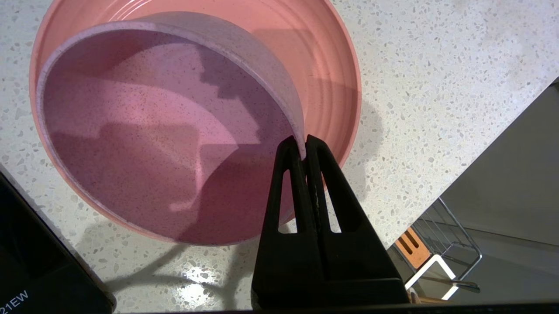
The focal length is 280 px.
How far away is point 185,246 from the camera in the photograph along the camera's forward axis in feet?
0.65

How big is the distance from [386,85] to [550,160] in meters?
0.39

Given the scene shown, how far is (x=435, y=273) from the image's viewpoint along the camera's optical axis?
518mm

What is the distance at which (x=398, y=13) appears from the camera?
0.851ft

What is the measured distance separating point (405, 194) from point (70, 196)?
0.25m

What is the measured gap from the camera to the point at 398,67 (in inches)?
10.00

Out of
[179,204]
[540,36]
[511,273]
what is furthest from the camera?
[511,273]

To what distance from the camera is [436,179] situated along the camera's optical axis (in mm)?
248

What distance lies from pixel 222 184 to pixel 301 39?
5.26 inches

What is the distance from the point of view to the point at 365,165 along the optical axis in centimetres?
24.0

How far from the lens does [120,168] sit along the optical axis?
0.528 ft

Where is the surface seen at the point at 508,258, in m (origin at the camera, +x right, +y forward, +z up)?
(0.467, 0.568, -0.198)

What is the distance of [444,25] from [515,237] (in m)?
0.56

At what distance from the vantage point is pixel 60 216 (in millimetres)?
189

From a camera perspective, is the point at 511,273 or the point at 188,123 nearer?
the point at 188,123

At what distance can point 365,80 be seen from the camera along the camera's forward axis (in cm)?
24.7

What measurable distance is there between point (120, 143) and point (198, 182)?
0.05m

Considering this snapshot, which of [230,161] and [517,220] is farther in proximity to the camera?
[517,220]

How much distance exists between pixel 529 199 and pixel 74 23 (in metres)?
0.70

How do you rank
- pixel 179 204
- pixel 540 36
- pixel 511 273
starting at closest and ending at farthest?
pixel 179 204 < pixel 540 36 < pixel 511 273

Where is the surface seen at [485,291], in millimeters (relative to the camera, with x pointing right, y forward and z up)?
(400, 540, -251)

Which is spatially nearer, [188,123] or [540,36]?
[188,123]

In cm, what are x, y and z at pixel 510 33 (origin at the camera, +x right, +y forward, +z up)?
(23.0, 27.7, 12.5)
